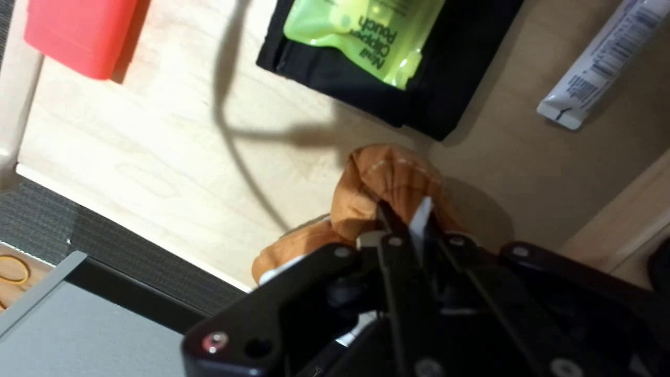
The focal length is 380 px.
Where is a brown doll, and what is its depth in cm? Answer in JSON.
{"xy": [392, 173], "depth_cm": 16.3}
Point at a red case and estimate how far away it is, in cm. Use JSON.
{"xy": [81, 33], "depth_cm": 18.6}
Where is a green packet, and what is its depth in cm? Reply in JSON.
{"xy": [366, 36], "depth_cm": 16.5}
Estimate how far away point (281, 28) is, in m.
0.17
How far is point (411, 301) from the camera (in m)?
0.09
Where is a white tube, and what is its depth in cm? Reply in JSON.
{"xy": [596, 68], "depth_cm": 17.4}
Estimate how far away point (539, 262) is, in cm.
11.6
